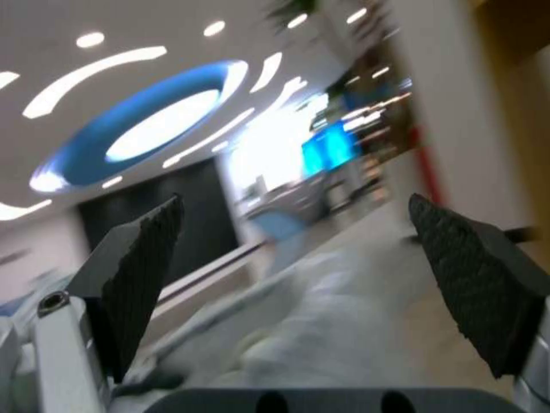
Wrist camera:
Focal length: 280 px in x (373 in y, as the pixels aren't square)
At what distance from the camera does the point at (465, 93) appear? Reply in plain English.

I'd estimate 1.25 m.

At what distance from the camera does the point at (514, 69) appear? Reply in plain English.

I'd estimate 0.70 m.

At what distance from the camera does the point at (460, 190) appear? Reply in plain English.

I'd estimate 1.35 m.

